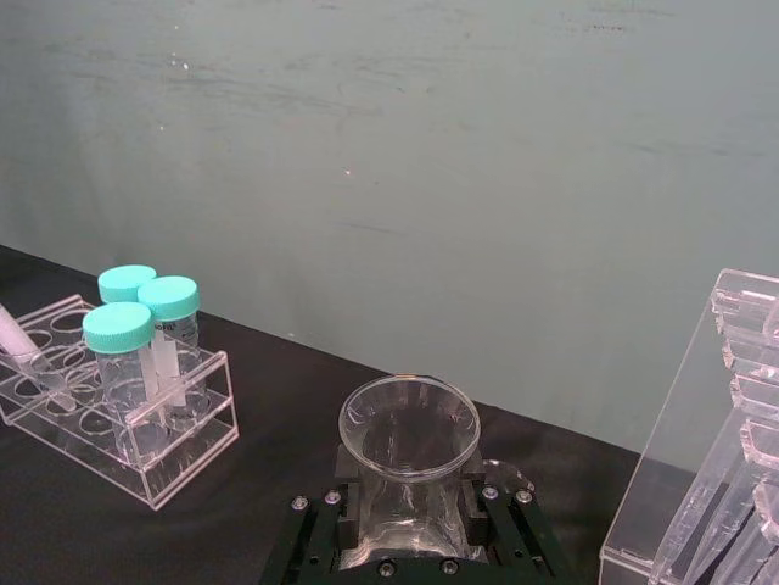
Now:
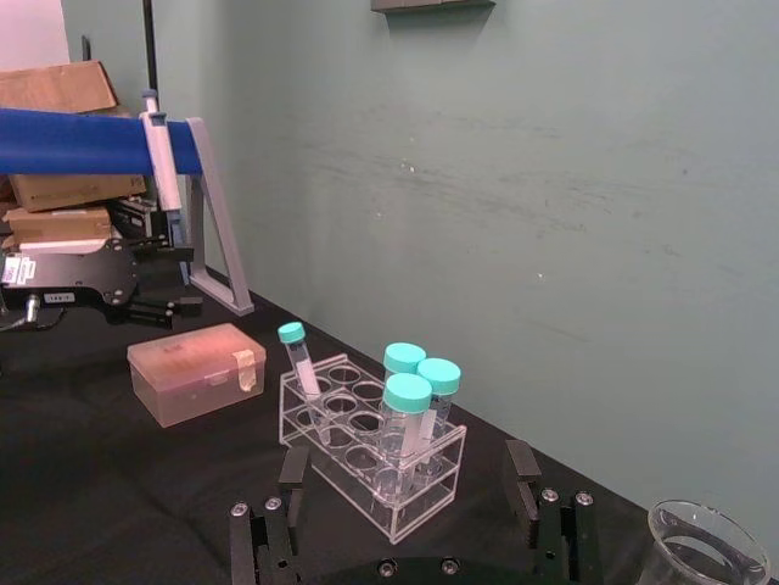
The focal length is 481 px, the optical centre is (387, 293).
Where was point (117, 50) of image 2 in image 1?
out of view
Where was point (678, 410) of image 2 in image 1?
[494, 286]
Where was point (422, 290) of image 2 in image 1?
[231, 209]
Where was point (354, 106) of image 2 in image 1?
out of view
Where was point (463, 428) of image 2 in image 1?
[222, 353]
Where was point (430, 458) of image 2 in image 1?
[186, 397]
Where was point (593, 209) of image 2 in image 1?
[386, 89]
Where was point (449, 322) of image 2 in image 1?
[267, 240]
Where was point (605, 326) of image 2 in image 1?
[418, 215]
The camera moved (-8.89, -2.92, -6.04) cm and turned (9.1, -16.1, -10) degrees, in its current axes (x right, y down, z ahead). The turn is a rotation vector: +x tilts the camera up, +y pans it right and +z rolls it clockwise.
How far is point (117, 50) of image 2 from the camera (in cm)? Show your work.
Same point in image 1: out of view, so can't triangulate
Estimated depth ~ 195.6 cm
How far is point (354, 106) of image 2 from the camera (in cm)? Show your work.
Same point in image 1: out of view, so can't triangulate
Estimated depth ~ 105.5 cm
